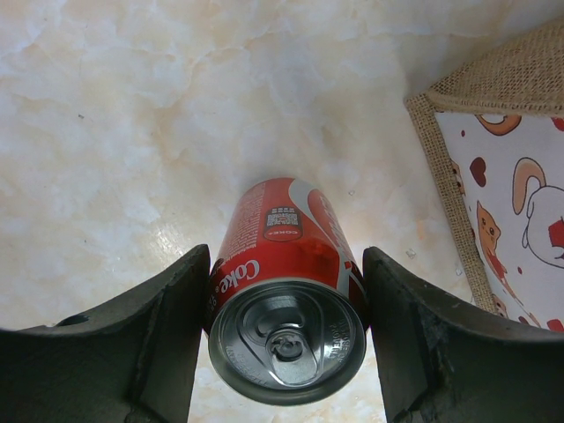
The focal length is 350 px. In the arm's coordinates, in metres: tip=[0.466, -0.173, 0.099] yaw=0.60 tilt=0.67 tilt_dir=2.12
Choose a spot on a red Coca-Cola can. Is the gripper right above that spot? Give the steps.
Red Coca-Cola can: at (286, 308)
Where the gripper would land: (288, 256)
Error right in the image ~ -0.001 m
Error up in the image ~ -0.004 m
Image right, in the arm's axes = (cos(yaw), sin(yaw)) = (cos(0.60), sin(0.60)) = (0.825, 0.565)
Image up, in the arm's axes = (-sin(yaw), cos(yaw)) = (-0.565, 0.825)
Move = error right * image right + error up * image up = -0.001 * (0.825, 0.565) + (-0.004) * (-0.565, 0.825) = (0.001, -0.004) m
Goal = tip + move = (0.466, -0.173) + (0.001, -0.004) = (0.467, -0.177) m
Length of the move = sqrt(0.001**2 + (-0.004)**2) = 0.004 m
Lined up (within 0.02 m)? 0.004 < 0.02, so yes
